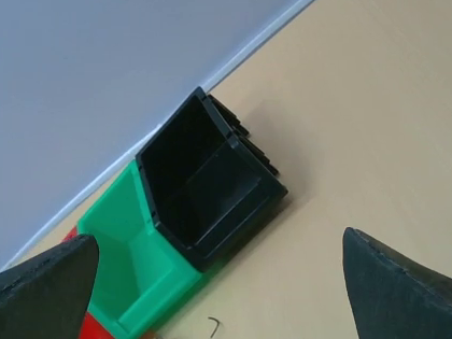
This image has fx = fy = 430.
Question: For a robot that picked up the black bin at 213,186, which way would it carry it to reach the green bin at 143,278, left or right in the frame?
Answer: Left

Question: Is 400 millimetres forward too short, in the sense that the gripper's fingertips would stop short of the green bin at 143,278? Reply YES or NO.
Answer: NO

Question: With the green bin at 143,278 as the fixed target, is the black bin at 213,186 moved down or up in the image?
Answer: Down

